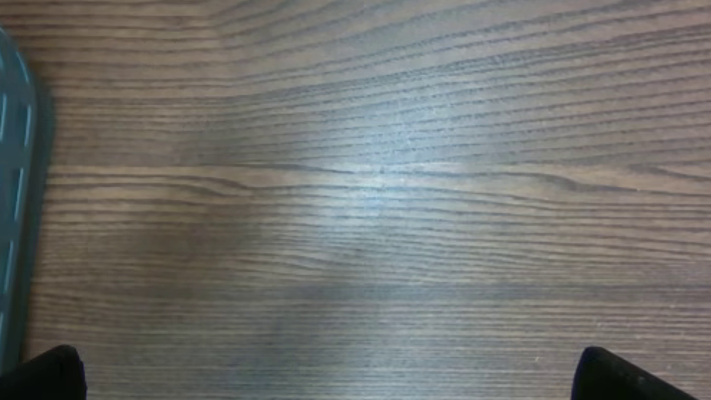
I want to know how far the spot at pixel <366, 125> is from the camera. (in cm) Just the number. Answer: 28.3
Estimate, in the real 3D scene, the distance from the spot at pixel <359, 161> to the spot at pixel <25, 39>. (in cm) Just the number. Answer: 21.1
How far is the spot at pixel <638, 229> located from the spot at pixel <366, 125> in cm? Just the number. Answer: 18.0
